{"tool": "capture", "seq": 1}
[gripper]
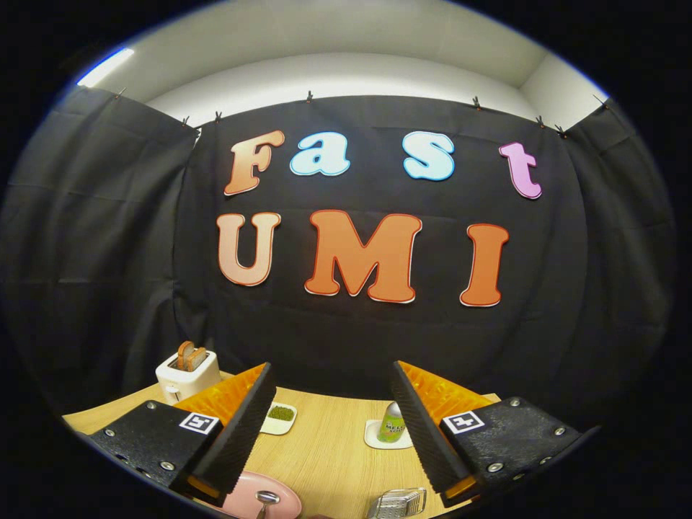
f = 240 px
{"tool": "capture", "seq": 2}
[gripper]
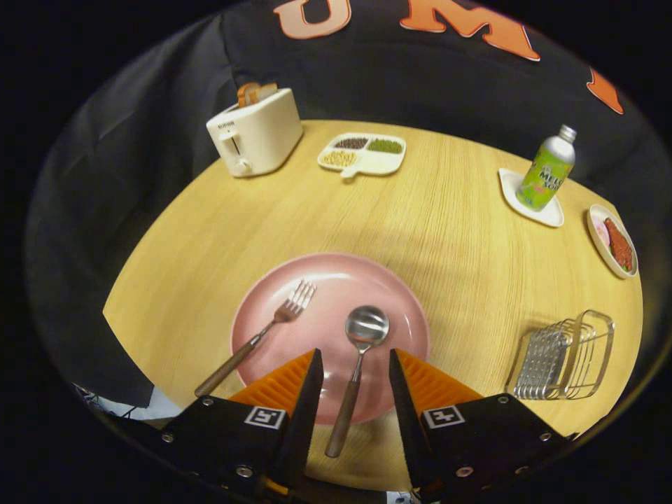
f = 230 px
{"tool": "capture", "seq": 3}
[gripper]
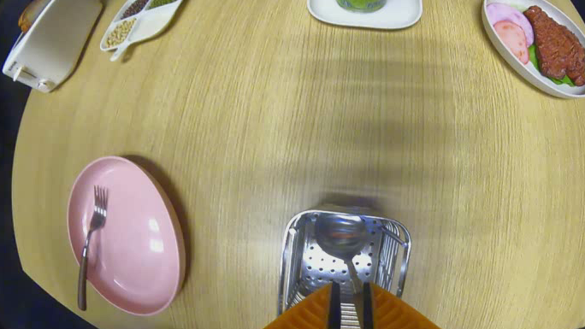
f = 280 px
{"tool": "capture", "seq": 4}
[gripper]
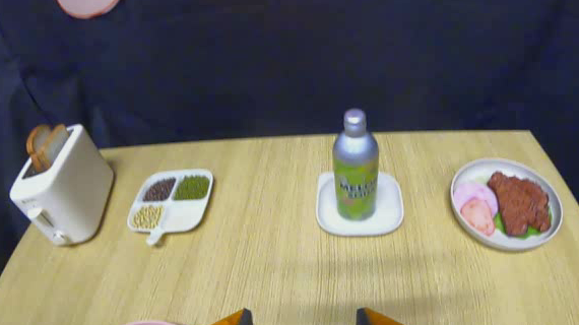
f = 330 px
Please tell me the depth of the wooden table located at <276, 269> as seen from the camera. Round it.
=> around 43 cm
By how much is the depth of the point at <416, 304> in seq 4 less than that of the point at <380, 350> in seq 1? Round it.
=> 37 cm
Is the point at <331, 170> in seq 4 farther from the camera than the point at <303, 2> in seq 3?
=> yes
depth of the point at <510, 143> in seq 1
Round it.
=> around 66 cm
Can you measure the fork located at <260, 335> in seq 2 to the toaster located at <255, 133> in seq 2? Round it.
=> around 35 cm
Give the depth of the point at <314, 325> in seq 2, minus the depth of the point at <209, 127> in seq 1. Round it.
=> -71 cm
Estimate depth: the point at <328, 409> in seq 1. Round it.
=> around 55 cm
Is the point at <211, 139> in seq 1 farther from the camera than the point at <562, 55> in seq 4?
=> yes
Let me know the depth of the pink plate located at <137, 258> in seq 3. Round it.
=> around 28 cm
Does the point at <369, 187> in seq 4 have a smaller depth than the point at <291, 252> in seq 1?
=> yes
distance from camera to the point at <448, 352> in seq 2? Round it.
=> around 20 cm
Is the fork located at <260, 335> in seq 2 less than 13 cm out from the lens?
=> no
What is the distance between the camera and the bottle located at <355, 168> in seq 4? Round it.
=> around 39 cm
